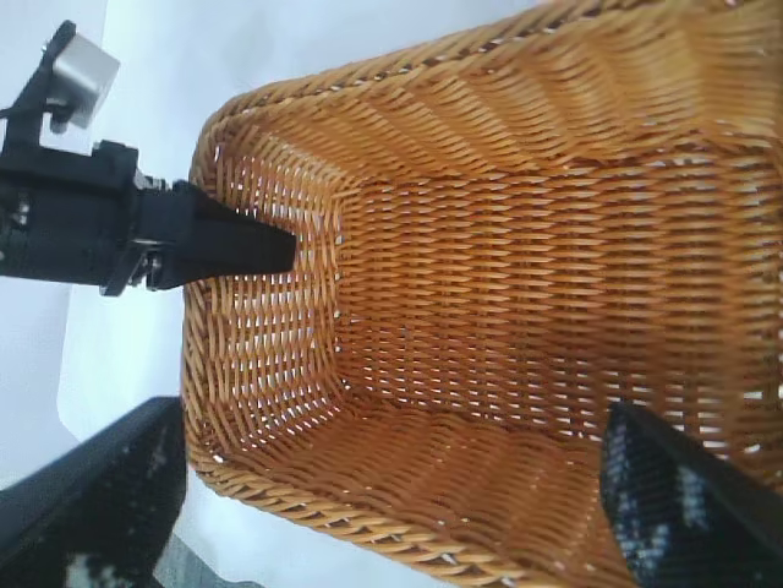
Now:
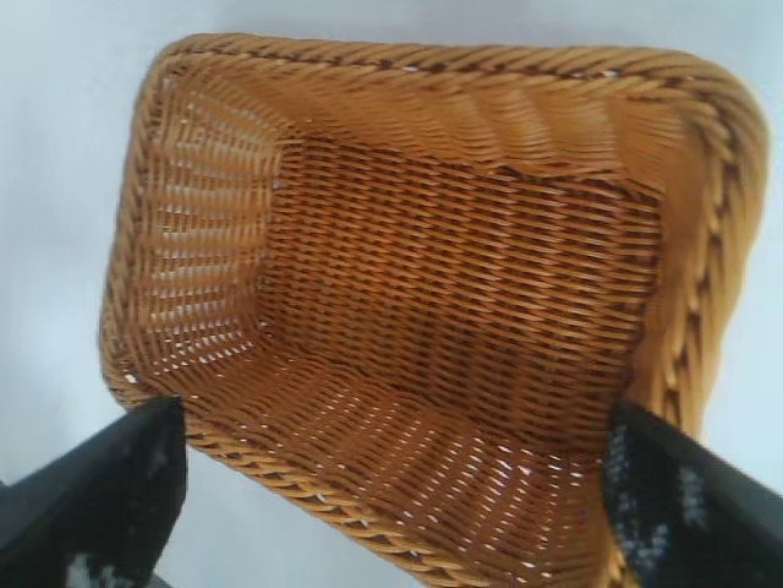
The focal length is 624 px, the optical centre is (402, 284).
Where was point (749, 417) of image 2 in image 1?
out of view
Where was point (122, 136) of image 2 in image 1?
hidden
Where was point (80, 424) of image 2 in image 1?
hidden
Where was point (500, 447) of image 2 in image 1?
hidden
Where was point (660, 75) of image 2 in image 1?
out of view
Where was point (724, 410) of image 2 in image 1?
out of view
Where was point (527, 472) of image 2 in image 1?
hidden
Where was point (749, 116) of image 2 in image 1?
out of view
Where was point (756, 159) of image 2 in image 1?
out of view
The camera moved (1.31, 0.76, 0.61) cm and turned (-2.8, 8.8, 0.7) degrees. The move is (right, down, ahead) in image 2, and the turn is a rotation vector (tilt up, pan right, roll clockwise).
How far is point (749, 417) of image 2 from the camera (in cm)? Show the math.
In image 1: out of view, so can't triangulate
Estimated depth ≈ 25.4 cm
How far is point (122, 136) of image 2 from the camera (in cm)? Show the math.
In image 1: hidden, so can't triangulate
Estimated depth ≈ 45.2 cm
